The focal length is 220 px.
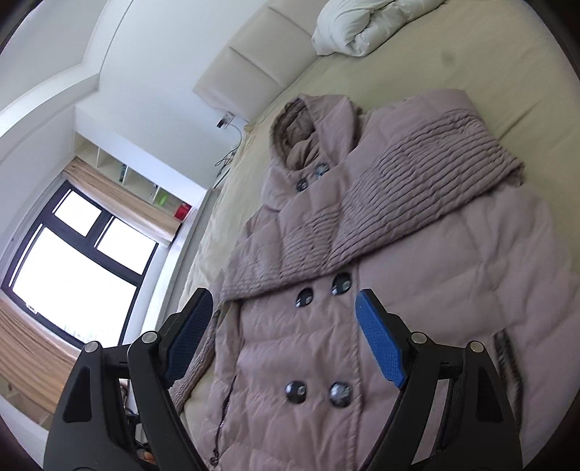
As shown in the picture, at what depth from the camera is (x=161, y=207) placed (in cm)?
221.9

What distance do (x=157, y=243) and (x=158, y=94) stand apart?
1.606 meters

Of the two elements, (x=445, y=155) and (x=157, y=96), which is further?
(x=157, y=96)

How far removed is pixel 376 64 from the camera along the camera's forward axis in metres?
0.422

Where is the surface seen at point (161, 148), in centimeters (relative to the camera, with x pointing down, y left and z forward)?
(-79.2, 108.8, 168.3)

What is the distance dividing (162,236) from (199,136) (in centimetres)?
111.5

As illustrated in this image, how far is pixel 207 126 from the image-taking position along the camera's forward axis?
1.772m

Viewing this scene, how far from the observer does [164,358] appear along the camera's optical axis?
0.061m

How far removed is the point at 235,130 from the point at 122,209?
145.6 centimetres

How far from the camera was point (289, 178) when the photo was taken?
13.98 inches

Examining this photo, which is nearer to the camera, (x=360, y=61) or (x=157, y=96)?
(x=360, y=61)

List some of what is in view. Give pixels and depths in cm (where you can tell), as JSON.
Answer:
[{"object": "window", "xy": [73, 261]}, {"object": "dark buttons", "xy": [340, 394]}, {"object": "mauve quilted hooded coat", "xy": [435, 296]}, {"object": "beige bed sheet", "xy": [489, 73]}, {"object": "padded headboard", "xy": [253, 65], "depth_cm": 121.9}]

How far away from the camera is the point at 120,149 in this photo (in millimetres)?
1594

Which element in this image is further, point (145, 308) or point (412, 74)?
point (145, 308)

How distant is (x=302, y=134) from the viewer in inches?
16.62

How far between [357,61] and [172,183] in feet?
6.147

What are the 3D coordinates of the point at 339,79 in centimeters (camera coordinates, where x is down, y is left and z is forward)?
(-50.4, -17.7, 57.8)

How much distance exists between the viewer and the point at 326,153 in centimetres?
29.8
